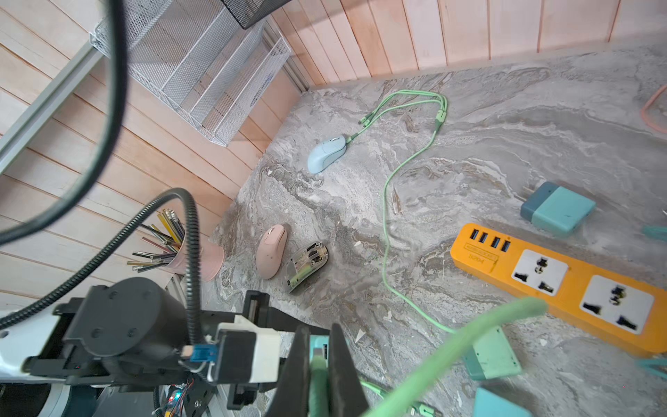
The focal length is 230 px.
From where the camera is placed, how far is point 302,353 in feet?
0.250

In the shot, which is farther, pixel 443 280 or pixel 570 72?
pixel 570 72

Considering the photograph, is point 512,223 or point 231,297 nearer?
point 512,223

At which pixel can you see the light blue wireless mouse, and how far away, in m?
(326, 154), 0.527 m

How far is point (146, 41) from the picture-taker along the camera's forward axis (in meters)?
0.522

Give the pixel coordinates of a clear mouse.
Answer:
(307,264)

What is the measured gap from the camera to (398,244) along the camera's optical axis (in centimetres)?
36.5

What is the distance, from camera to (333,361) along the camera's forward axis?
74 millimetres

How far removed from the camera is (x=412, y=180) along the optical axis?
0.402 m

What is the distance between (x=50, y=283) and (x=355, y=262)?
737 millimetres

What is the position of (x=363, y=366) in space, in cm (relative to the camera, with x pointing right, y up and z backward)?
(5.8, -20.3, -31.4)

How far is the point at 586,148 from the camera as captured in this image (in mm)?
283

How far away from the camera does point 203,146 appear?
688 mm

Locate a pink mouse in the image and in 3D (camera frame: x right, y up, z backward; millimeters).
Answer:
(271, 250), at (-101, -87, -480)

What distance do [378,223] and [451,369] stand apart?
0.207m

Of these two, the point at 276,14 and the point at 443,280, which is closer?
the point at 443,280

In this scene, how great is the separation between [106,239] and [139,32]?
0.470 m

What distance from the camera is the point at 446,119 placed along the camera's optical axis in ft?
1.380

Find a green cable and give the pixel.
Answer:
[385, 216]

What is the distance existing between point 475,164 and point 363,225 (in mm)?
195

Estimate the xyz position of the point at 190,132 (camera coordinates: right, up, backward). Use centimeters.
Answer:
(-36.6, 19.2, -65.8)
